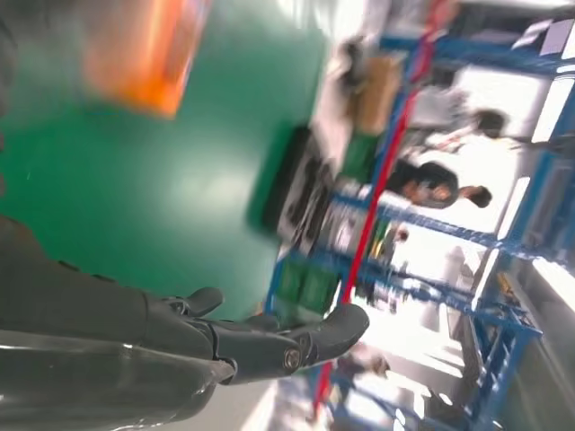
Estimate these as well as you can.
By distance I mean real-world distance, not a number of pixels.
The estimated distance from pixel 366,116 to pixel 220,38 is 847 millimeters.
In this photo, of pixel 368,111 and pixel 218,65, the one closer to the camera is pixel 218,65.
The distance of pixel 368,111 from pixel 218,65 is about 832 millimeters.
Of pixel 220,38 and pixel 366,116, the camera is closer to pixel 220,38.
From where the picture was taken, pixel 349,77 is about 1118 millimeters away.
